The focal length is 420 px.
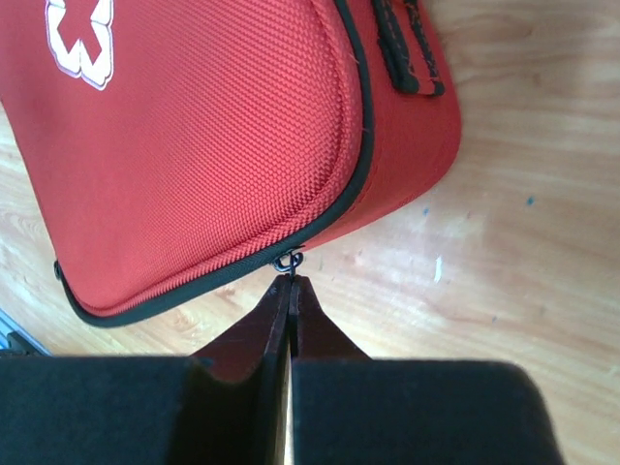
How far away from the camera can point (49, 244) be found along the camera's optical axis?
472 millimetres

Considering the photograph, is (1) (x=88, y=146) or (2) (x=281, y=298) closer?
(2) (x=281, y=298)

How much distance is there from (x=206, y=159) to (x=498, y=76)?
0.404 ft

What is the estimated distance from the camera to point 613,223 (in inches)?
6.19

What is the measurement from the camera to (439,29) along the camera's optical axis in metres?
0.180

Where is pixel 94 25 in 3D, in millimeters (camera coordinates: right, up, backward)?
(-86, 83, -165)

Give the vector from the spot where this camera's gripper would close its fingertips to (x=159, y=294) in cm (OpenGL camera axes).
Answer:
(-5.6, -0.7, -2.2)

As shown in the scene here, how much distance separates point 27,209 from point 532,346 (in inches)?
21.08

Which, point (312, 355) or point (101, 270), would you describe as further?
point (101, 270)

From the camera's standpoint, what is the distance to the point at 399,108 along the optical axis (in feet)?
0.412

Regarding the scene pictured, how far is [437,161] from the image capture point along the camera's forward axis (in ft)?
0.555

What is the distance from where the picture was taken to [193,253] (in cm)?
15.1

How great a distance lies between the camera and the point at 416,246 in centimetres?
20.7

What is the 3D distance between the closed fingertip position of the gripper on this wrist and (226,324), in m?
0.177

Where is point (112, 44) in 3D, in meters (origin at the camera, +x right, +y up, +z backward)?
(-0.077, 0.073, -0.161)

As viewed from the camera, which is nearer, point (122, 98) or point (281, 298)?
point (281, 298)

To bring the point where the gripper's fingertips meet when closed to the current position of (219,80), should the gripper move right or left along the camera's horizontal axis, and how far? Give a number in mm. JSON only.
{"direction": "left", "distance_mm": 22}

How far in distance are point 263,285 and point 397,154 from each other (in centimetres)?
17.1

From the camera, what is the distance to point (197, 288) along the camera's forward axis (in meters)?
0.156

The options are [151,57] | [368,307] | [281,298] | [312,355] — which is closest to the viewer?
[312,355]

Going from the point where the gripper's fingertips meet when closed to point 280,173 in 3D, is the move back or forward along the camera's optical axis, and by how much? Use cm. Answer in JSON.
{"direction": "back", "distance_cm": 2.9}

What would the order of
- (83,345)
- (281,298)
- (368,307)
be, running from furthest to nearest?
(83,345) → (368,307) → (281,298)

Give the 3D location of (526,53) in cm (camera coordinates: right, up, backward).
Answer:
(8.6, 7.1, -16.3)

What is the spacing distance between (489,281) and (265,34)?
14.3 cm

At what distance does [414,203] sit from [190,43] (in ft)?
0.404

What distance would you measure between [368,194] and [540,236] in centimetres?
9.5

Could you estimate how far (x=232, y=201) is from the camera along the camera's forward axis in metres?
0.133
